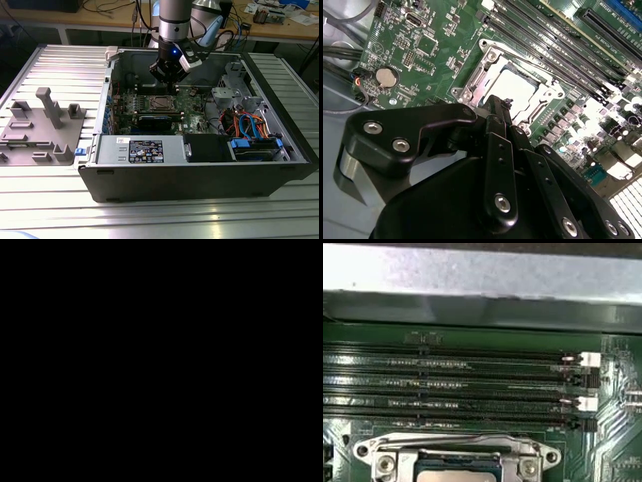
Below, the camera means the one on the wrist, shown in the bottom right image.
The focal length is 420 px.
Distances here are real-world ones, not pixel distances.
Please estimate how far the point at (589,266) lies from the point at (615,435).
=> Just about 16.8 centimetres.
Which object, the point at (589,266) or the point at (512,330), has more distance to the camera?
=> The point at (512,330), it's more distant.
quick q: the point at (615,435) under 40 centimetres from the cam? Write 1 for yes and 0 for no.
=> 1
